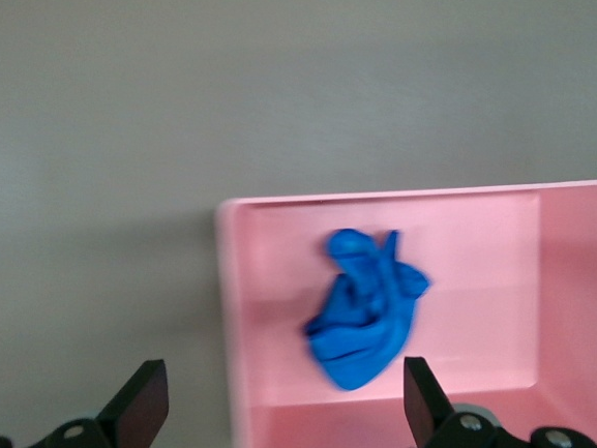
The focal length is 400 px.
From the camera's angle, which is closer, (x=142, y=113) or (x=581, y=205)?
(x=581, y=205)

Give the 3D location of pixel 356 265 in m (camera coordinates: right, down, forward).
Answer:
(0.054, 0.039, 0.374)

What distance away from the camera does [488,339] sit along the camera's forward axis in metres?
0.421

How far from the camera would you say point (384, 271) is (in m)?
0.379

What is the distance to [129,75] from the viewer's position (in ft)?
1.268

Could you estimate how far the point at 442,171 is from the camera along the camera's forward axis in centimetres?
40.0

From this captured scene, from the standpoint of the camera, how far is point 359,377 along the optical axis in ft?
1.342

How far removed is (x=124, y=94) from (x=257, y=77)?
129 mm

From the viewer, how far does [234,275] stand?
323mm

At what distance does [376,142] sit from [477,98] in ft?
0.363

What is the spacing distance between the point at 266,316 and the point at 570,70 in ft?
1.298

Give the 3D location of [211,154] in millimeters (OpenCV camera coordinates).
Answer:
(-85, -68, 397)

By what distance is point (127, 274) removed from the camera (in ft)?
1.350

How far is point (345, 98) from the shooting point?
39.0cm

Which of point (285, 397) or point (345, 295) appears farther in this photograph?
point (285, 397)

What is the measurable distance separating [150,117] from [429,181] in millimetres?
284
